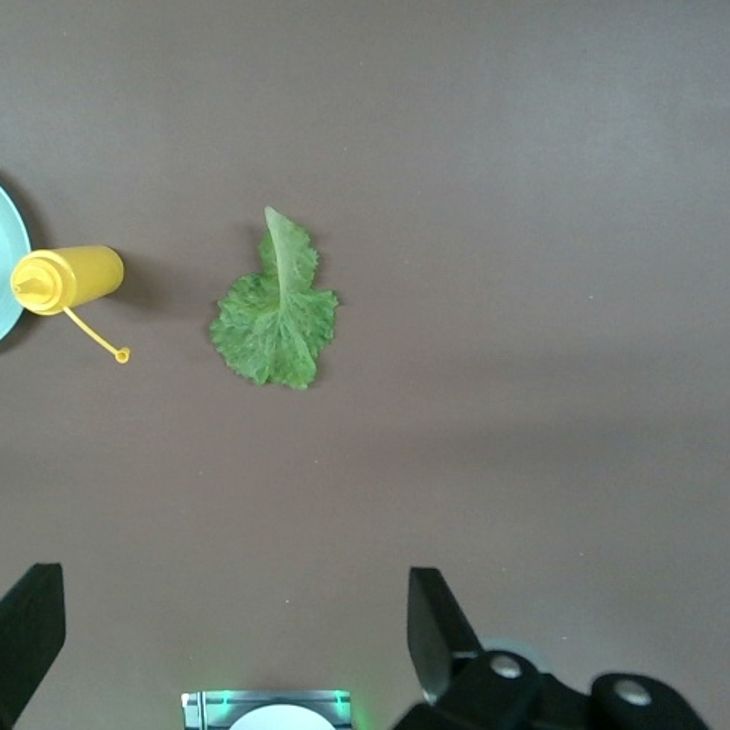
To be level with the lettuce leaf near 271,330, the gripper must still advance 0.409 metres.
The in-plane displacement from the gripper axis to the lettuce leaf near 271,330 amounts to 0.006 metres to the right and 0.048 metres up.
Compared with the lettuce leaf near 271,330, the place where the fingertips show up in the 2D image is lower.
